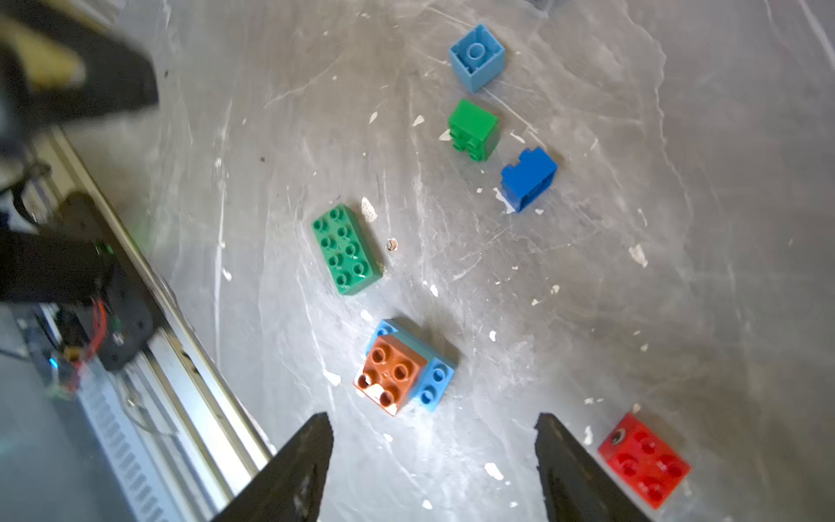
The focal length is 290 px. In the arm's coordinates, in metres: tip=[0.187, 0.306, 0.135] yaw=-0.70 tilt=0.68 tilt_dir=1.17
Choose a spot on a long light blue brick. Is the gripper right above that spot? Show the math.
Long light blue brick: pixel (434, 379)
Where the gripper would land: (468, 369)
Error right in the image ~ -0.021 m
Error up in the image ~ -0.005 m
Image right, in the arm's axes = (cos(yaw), sin(yaw)) = (cos(-0.70), sin(-0.70)) = (0.765, -0.644)
Image up, in the arm's axes = (-sin(yaw), cos(yaw)) = (0.644, 0.765)
Move = error right * image right + error up * image up = -0.021 * (0.765, -0.644) + (-0.005) * (0.644, 0.765) = (-0.019, 0.010) m
Target = tip + move = (0.187, 0.306) + (-0.019, 0.010) = (0.168, 0.316) m
Distance to move = sqrt((-0.019)**2 + 0.010**2) = 0.021 m
Lined up (within 0.02 m)? 0.021 >= 0.02, so no
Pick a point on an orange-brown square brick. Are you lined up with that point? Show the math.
Orange-brown square brick: pixel (392, 371)
Where the gripper would land: (468, 369)
Error right in the image ~ -0.042 m
Error up in the image ~ 0.002 m
Image right, in the arm's axes = (cos(yaw), sin(yaw)) = (cos(-0.70), sin(-0.70)) = (0.765, -0.644)
Image up, in the arm's axes = (-sin(yaw), cos(yaw)) = (0.644, 0.765)
Move = error right * image right + error up * image up = -0.042 * (0.765, -0.644) + 0.002 * (0.644, 0.765) = (-0.031, 0.029) m
Target = tip + move = (0.187, 0.306) + (-0.031, 0.029) = (0.156, 0.335) m
Distance to move = sqrt((-0.031)**2 + 0.029**2) = 0.042 m
Lined up (within 0.02 m)? 0.042 >= 0.02, so no
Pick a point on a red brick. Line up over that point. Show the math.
Red brick: pixel (644, 458)
Where the gripper would land: (468, 369)
Error right in the image ~ 0.104 m
Error up in the image ~ -0.042 m
Image right, in the arm's axes = (cos(yaw), sin(yaw)) = (cos(-0.70), sin(-0.70)) = (0.765, -0.644)
Image up, in the arm's axes = (-sin(yaw), cos(yaw)) = (0.644, 0.765)
Move = error right * image right + error up * image up = 0.104 * (0.765, -0.644) + (-0.042) * (0.644, 0.765) = (0.053, -0.099) m
Target = tip + move = (0.187, 0.306) + (0.053, -0.099) = (0.240, 0.207) m
Distance to move = sqrt(0.053**2 + (-0.099)**2) = 0.112 m
Lined up already (within 0.02 m)? 0.112 >= 0.02, so no
